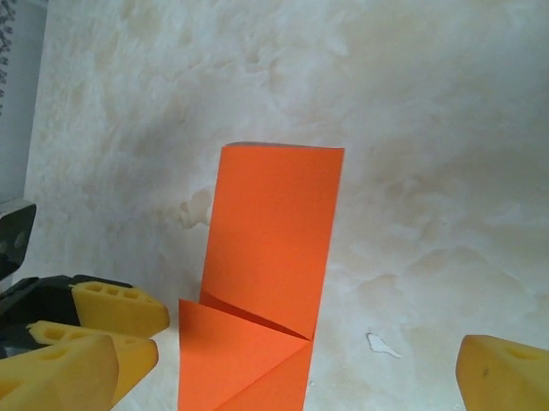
The surface at x=297, y=363 from the surface at x=318, y=191, distance? A rough figure will do.
Answer: 9 centimetres
What's the z-distance of the surface at x=318, y=191 from the camera? A rough figure will do.
Answer: 20 centimetres
does the surface at x=117, y=268 exceed 82 centimetres in distance from the camera
Answer: No
What's the depth of the surface at x=343, y=299 in this frame? A rough figure will do.
Answer: 18 centimetres
Which is nearest the camera out of the surface at x=99, y=128 and the surface at x=371, y=148?
Answer: The surface at x=371, y=148
Range to the surface at x=149, y=238? A rough figure will do.
Answer: 32 centimetres
How far does the camera sit from the surface at x=297, y=363? A rough figure will do.
Answer: 19 centimetres
How far from the surface at x=343, y=299 is the surface at x=99, y=128? A rough figure will do.
Answer: 36 centimetres
